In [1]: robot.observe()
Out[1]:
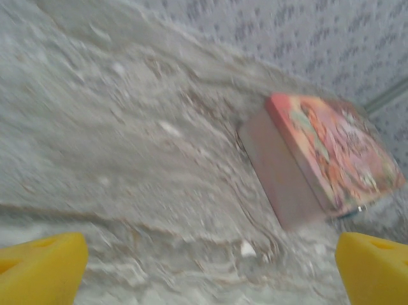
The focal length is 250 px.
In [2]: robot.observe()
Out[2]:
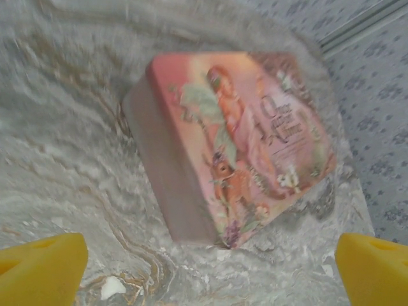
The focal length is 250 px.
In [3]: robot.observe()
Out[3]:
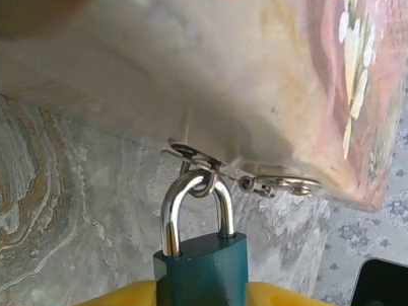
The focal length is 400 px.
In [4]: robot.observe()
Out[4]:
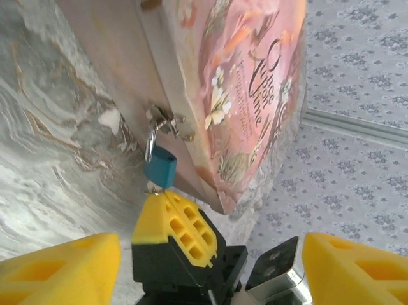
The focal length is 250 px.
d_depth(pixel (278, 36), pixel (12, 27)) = 7.2 cm
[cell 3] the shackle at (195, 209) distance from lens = 21.5 cm
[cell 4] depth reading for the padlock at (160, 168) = 17.3 cm
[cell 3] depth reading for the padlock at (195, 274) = 8.9 cm
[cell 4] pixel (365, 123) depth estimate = 74.2 cm
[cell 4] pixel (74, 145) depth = 17.8 cm
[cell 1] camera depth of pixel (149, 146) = 30.2 cm
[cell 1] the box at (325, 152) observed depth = 33.1 cm
